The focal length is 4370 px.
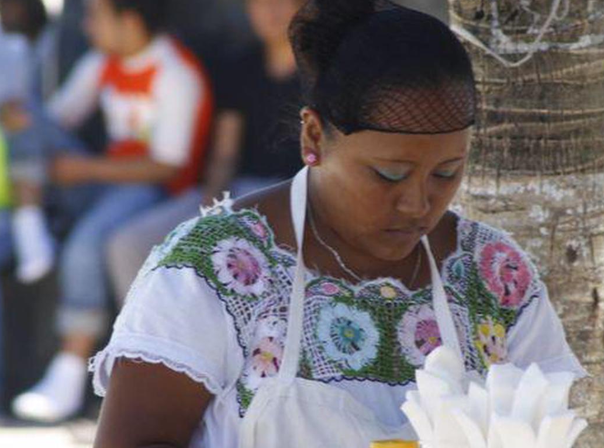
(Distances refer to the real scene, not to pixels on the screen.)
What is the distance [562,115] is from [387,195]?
86.9 inches

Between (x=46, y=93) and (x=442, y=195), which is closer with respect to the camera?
(x=442, y=195)

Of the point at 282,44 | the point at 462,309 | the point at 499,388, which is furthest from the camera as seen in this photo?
the point at 282,44

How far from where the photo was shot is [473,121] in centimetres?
685

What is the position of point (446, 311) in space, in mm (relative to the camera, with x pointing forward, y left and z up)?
(7112, -235, -143)

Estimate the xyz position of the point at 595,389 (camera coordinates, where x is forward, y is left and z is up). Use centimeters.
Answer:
(905, -61, -34)

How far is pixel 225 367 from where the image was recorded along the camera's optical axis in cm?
685

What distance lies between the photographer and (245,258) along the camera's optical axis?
22.9 feet

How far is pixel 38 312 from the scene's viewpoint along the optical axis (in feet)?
61.0

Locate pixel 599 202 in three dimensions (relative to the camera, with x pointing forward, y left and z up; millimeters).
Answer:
(9098, -617, 45)

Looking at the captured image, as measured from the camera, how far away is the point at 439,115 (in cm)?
673

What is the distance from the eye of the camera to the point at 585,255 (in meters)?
9.07

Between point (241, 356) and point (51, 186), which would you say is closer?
point (241, 356)

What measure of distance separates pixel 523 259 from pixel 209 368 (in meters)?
0.88

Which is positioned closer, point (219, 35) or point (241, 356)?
point (241, 356)

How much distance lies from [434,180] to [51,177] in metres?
11.4

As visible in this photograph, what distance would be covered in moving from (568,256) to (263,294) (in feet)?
7.22

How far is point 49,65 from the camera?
19303mm

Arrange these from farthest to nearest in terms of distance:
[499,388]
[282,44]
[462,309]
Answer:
[282,44] > [462,309] > [499,388]

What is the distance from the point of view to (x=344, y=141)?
6.89m

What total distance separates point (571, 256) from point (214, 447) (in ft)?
7.55

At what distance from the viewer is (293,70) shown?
1708 cm

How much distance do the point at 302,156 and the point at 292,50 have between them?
0.18m
